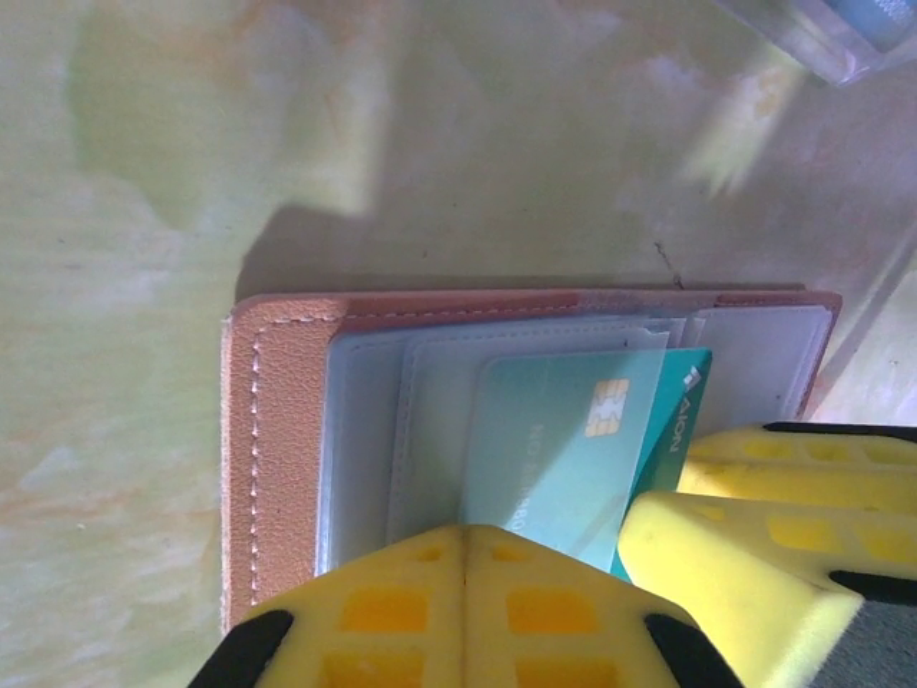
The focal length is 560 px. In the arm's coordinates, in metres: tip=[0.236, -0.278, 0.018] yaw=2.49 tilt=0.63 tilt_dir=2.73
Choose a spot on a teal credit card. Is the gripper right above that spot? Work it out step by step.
Teal credit card: at (559, 423)
Where the gripper would land: (465, 519)
Offset right in the image: about 0.018 m
Offset up in the image: about 0.014 m
Image right, in the arm's axes = (cos(yaw), sin(yaw)) = (cos(2.49), sin(2.49)) = (-0.795, 0.606)
Image up, in the arm's axes = (-sin(yaw), cos(yaw)) = (-0.606, -0.795)
Move = offset right * image right + offset up * image up = 0.018 * (-0.795, 0.606) + 0.014 * (-0.606, -0.795) = (-0.023, 0.000) m
Target = tip + move = (0.236, -0.278) + (-0.023, 0.000) = (0.213, -0.278) m
Distance to move = sqrt((-0.023)^2 + 0.000^2) = 0.023 m
Lined up (within 0.02 m)? 0.023 >= 0.02, so no
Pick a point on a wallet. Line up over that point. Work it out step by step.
Wallet: at (765, 337)
Where the gripper would land: (465, 519)
Offset right in the image: about 0.090 m
Offset up in the image: about 0.014 m
Image right, in the arm's axes = (cos(yaw), sin(yaw)) = (cos(2.49), sin(2.49)) = (-0.795, 0.606)
Image up, in the arm's axes = (-sin(yaw), cos(yaw)) = (-0.606, -0.795)
Move = offset right * image right + offset up * image up = 0.090 * (-0.795, 0.606) + 0.014 * (-0.606, -0.795) = (-0.080, 0.043) m
Target = tip + move = (0.236, -0.278) + (-0.080, 0.043) = (0.156, -0.235) m
Distance to move = sqrt((-0.080)^2 + 0.043^2) = 0.091 m
Already lined up (within 0.02 m)? 0.091 >= 0.02, so no
